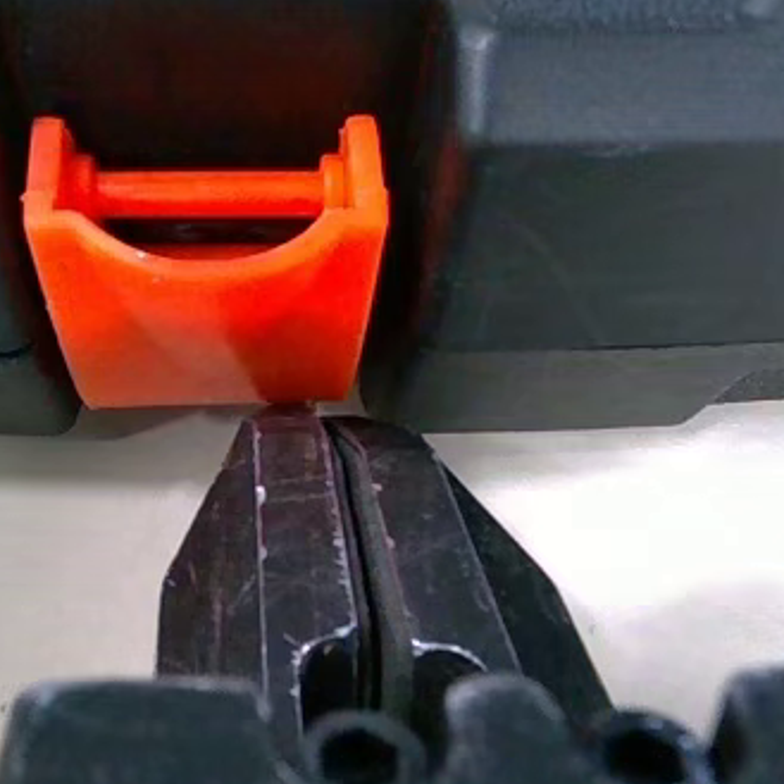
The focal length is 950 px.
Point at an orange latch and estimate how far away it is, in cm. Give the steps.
Pixel: (215, 313)
Opposite edges: (34, 262), (377, 262)
Size in the image = 377 - 34 = 343 px
Physical size ≈ 2.6 cm
Distance = focal length × physical size / size in the image = 950 × 2.6 / 343 = 7.2 cm
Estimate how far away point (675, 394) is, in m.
0.100
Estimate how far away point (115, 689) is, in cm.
5.3
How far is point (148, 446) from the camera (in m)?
0.110
